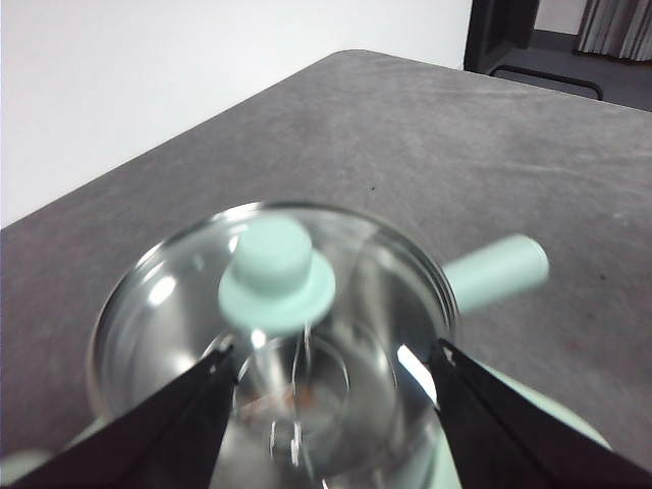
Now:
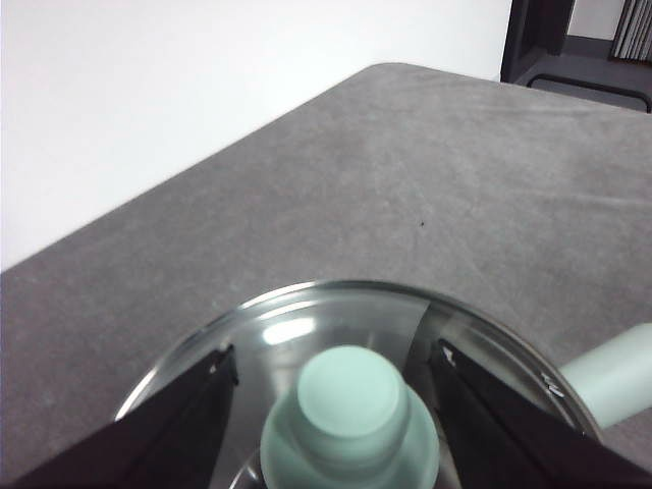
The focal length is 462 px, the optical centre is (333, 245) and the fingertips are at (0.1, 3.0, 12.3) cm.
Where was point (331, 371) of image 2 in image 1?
[263, 236]
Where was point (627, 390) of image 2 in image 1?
[489, 280]
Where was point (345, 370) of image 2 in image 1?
[272, 236]
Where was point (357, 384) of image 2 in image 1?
[278, 243]
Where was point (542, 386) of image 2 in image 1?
[421, 267]
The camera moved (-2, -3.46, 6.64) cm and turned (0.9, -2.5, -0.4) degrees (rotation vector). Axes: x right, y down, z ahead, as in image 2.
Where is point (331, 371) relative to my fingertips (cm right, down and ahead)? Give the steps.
Match in image 1: (263, 236)
Lens distortion: small
Corrected for the turn = (263, 236) rotated by (-0.9, 2.5, 0.4) degrees = (284, 243)
Parallax in y = 243 − 371 = -128 px
Pixels from centre = 243 − 245 = -2 px
Depth = (focal length × move down − pixels from centre × move ahead) / parallax = (462 × (-3.46) − (-2) × 6.64) / (-128) = (-1598.52 − (-13.28)) / (-128) = -1585.24 / (-128) = 12.4 cm
Right of the camera = (x − centre x) × depth / focal length = (331 − 333) × 12.4 / 462 = -0.1 cm
Down from the camera = (y − centre y) × depth / focal length = (371 − 245) × 12.4 / 462 = 3.4 cm
Offset = (right, down, depth) − fingertips = (-0.1, 3.4, 12.4) − (0.1, 3.0, 12.3) = (-0.2, 0.4, 0.1) cm
Would the fingertips close on that exact spot? yes
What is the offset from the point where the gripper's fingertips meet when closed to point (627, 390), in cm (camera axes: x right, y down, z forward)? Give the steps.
Match in image 1: (489, 280)
Lens distortion: small
Corrected for the turn = (489, 280) rotated by (-0.9, 2.5, 0.4) degrees = (512, 289)
Parallax in x = 512 − 627 = -115 px
Pixels from centre = 512 − 333 = 179 px
Depth = (focal length × move right − pixels from centre × move ahead) / parallax = (462 × (-2) − 179 × 6.64) / (-115) = (-924 − 1188.56) / (-115) = -2112.56 / (-115) = 18.4 cm
Right of the camera = (x − centre x) × depth / focal length = (627 − 333) × 18.4 / 462 = 11.7 cm
Down from the camera = (y − centre y) × depth / focal length = (390 − 245) × 18.4 / 462 = 5.8 cm
Offset = (right, down, depth) − fingertips = (11.7, 5.8, 18.4) − (0.1, 3.0, 12.3) = (11.6, 2.8, 6.1) cm
Would the fingertips close on that exact spot? no
